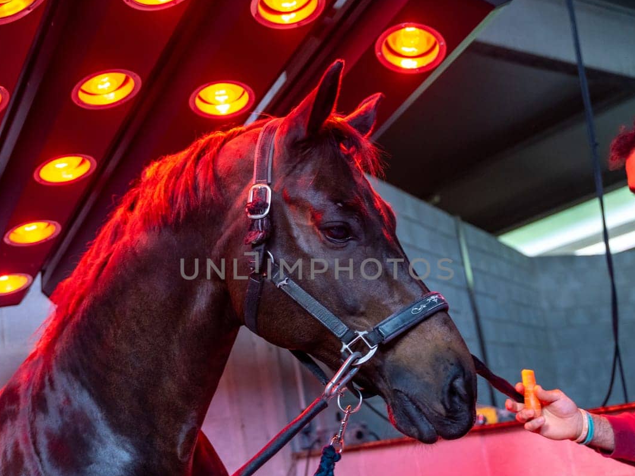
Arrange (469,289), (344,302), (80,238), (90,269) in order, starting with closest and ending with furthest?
(344,302)
(90,269)
(80,238)
(469,289)

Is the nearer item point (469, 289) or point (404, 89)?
point (404, 89)

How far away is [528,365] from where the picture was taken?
17.8ft

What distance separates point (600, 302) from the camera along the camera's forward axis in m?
6.65

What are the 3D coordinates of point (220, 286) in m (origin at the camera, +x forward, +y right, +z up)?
(1.22, -0.17, -0.09)

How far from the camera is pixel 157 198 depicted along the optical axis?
1314 mm

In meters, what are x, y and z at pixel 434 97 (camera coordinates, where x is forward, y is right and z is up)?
(4.55, 0.76, 0.91)

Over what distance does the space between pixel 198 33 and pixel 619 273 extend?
621cm

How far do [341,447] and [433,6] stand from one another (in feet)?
3.99

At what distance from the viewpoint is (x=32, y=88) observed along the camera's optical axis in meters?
1.86

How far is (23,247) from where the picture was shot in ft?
7.76

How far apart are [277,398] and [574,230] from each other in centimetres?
545

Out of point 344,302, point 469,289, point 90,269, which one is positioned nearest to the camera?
point 344,302

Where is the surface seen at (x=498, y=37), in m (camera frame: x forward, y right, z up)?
(3.62, 0.93, 1.03)

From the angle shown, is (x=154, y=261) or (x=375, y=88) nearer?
(x=154, y=261)

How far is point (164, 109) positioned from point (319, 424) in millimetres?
1431

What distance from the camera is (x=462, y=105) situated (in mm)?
4759

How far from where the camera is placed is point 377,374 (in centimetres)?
109

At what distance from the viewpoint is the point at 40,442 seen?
1.26 meters

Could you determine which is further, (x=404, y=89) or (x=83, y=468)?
(x=404, y=89)

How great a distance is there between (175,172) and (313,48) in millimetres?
916

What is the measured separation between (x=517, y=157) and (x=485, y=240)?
0.78 m

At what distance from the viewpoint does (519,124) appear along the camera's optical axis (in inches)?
206
